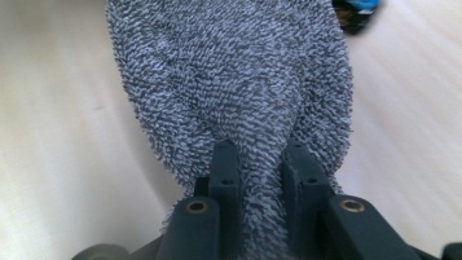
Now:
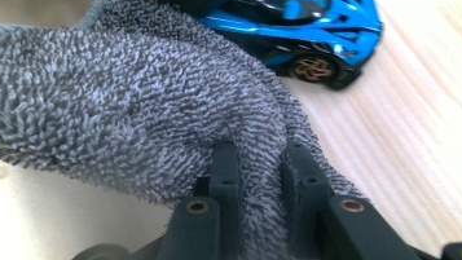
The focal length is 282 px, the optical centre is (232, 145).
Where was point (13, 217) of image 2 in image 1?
[113, 137]
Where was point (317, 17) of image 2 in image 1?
out of view
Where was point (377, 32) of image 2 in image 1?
out of view
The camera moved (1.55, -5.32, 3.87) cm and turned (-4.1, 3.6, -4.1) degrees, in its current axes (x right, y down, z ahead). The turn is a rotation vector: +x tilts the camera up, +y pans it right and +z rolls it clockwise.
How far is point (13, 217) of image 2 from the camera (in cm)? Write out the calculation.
Same point in image 1: (113, 137)
Lens distortion: small
With the camera's turn undone = (113, 137) rotated by (4.1, -3.6, 4.1) degrees = (92, 107)
Disparity in y = 107 - 217 = -110 px
Pixels from centre = 107 - 145 = -38 px
Depth = (focal length * move down - pixels from centre * move ahead) / disparity = (282 * (-5.32) - (-38) * 3.87) / (-110) = (-1500.24 - (-147.06)) / (-110) = -1353.18 / (-110) = 12.3 cm
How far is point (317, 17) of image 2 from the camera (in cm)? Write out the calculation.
Same point in image 1: out of view, so can't triangulate
Depth ~ 13.4 cm
